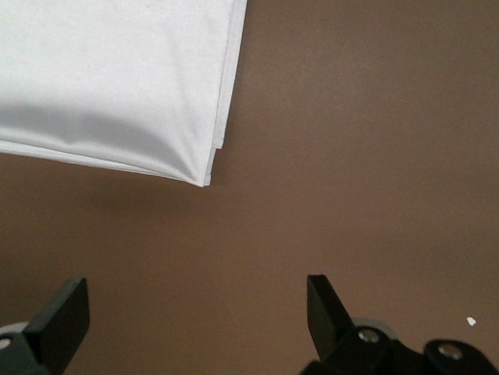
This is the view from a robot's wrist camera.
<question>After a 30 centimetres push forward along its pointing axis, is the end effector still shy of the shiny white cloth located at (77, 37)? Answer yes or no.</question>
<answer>No</answer>
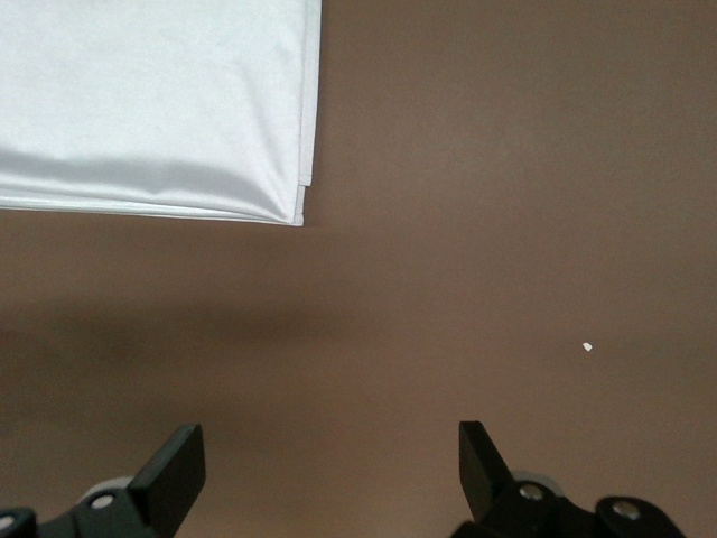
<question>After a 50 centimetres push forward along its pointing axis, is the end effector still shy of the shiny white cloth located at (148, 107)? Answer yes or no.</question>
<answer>No</answer>
